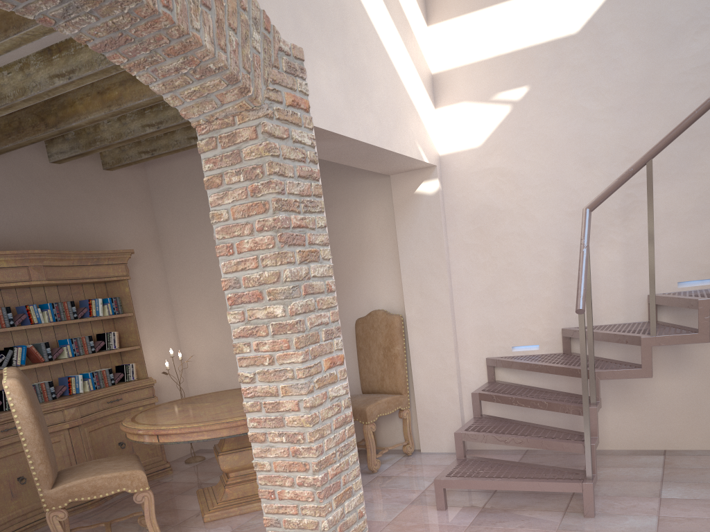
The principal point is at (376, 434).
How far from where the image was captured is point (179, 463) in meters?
6.06

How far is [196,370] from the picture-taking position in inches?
249

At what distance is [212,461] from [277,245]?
3457 mm

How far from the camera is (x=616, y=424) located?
15.4 ft

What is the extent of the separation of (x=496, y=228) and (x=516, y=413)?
4.69 ft

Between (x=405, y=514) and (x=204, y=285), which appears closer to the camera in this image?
(x=405, y=514)

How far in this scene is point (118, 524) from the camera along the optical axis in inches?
177

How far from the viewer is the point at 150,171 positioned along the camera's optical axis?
5.93 m

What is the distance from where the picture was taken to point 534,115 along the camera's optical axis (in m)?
4.40

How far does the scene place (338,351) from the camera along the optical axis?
10.9 feet

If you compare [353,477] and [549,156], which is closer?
[353,477]

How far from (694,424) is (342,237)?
3.11 meters

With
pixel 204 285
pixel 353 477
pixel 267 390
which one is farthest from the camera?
pixel 204 285

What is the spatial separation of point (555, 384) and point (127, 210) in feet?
13.5

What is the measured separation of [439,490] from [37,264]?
3336 mm

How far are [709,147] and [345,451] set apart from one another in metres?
3.07

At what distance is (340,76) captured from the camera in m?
3.39

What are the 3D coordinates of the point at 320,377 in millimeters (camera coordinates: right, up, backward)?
(-279, 285, -3157)

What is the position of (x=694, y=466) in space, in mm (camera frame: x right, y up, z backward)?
(2116, -218, -4181)

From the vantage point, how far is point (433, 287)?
195 inches

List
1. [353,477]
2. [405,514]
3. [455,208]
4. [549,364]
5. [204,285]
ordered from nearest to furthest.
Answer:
[353,477]
[405,514]
[549,364]
[455,208]
[204,285]

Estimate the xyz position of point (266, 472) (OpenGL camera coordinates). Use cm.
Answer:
(-57, -20, -327)

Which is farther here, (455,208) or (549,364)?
(455,208)
